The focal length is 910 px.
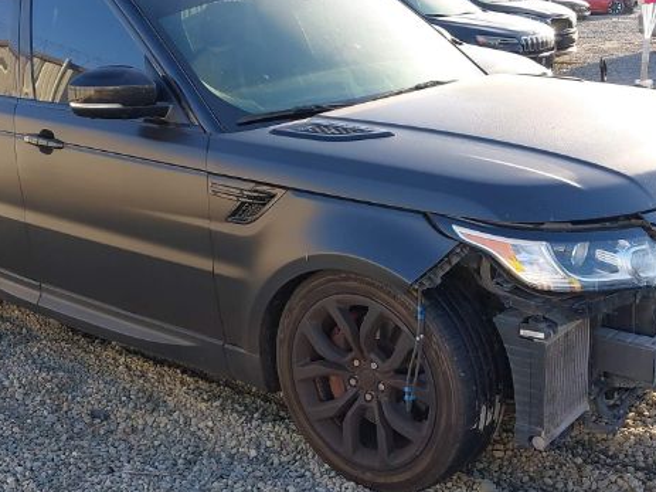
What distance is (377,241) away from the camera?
296cm

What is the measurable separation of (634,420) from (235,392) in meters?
1.72

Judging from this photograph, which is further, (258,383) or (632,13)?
(632,13)

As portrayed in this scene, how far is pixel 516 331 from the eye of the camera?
283cm

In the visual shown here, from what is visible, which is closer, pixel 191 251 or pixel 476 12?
pixel 191 251

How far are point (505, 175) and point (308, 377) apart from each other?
1.03 m

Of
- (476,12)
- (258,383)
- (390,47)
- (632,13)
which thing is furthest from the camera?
(632,13)

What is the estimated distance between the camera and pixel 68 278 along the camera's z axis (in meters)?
4.15

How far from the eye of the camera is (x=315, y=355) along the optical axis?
3.28m

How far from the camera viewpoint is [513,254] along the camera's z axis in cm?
278

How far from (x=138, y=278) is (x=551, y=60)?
11438mm

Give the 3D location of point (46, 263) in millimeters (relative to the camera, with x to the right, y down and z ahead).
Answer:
(-1319, 80, 4233)

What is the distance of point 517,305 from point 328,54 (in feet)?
5.26

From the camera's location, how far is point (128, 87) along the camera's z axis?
3.40 meters

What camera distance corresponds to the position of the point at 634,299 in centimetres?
292

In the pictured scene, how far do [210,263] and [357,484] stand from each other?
993 mm

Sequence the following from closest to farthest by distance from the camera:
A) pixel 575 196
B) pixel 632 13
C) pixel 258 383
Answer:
pixel 575 196 → pixel 258 383 → pixel 632 13

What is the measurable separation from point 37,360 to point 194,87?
1876mm

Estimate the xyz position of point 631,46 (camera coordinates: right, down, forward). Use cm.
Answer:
(659, -433, 2033)

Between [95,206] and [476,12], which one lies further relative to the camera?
[476,12]

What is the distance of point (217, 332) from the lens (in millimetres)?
3566

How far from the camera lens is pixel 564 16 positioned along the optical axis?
1625 centimetres

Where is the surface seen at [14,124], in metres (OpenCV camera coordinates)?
(-1.45, -0.56, 4.20)
